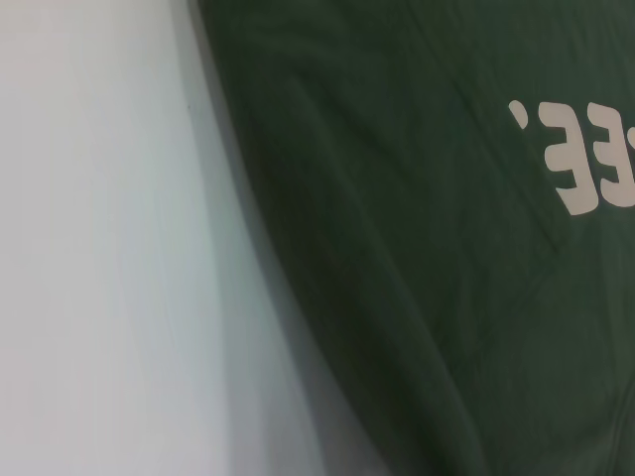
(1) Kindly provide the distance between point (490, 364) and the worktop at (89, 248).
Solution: 5.8 inches.
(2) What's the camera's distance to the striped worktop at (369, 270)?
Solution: No striped worktop visible.
